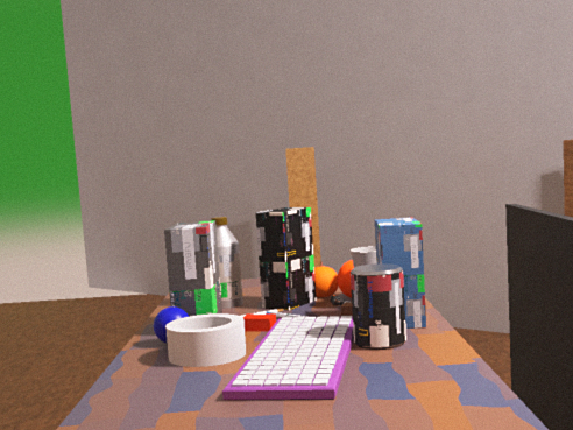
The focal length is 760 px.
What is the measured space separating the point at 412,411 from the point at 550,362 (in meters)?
0.77

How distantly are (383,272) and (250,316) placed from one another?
0.910 ft

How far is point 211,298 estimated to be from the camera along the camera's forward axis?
3.916ft

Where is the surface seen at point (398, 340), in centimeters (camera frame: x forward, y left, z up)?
(104.4, -15.6, -17.5)

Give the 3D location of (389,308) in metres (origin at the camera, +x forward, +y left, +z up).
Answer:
(1.034, -0.142, -0.128)

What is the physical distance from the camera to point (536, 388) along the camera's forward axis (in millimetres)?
1553

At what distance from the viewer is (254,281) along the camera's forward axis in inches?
65.54

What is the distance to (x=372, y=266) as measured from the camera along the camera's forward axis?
1.08 meters

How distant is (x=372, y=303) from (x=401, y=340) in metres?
0.07

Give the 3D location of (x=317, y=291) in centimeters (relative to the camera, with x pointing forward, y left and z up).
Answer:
(141.1, -5.8, -14.4)

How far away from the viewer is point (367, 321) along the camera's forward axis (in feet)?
3.41

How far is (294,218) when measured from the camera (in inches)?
53.12

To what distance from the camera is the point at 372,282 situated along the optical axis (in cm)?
103.1

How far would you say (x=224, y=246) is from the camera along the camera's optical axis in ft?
4.54

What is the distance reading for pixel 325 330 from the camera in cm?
110.3
